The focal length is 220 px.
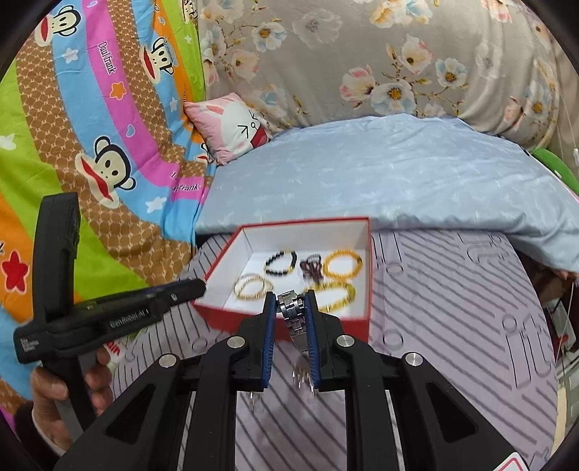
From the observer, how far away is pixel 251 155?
0.903 m

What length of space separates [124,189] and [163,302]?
0.516 meters

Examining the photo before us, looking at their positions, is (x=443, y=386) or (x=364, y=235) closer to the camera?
(x=443, y=386)

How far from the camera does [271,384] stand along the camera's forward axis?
0.751 ft

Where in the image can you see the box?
(347, 321)

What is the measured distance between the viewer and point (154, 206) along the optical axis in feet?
1.723

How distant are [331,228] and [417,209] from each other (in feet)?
0.560

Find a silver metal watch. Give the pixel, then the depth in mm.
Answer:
(293, 315), 120 mm

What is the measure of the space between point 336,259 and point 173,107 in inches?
32.63

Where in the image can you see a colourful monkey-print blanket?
(91, 144)

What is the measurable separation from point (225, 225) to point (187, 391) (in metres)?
0.457

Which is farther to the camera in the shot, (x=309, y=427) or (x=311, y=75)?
(x=311, y=75)

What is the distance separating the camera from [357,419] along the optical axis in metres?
0.044

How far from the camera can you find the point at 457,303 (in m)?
0.235

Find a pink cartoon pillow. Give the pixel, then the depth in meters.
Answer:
(235, 124), 0.891 meters

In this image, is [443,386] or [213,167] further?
[213,167]

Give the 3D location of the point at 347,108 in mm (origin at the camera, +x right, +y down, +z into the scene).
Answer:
(278, -664, 937)

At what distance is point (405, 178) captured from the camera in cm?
46.3

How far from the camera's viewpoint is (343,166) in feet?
1.925

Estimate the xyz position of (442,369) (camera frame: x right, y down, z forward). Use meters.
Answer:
(0.171, 0.141, 0.180)

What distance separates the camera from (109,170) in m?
0.428
